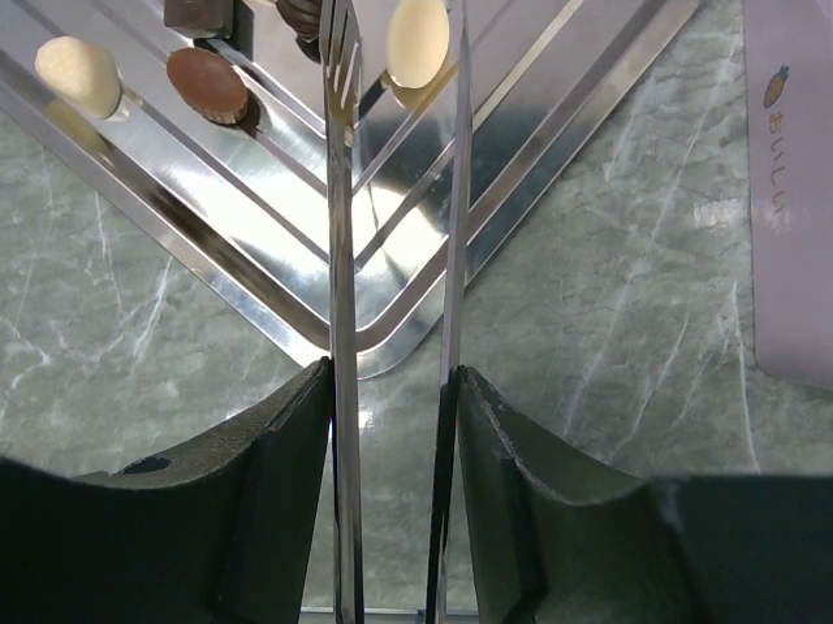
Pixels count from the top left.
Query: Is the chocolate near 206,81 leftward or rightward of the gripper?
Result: left
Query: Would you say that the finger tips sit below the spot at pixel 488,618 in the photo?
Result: No.
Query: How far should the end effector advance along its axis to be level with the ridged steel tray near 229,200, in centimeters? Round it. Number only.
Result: 11
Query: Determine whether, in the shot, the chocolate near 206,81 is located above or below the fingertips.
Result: Above.
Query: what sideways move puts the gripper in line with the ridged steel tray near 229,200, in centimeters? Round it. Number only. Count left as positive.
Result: +8
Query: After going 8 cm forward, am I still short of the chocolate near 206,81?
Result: Yes.
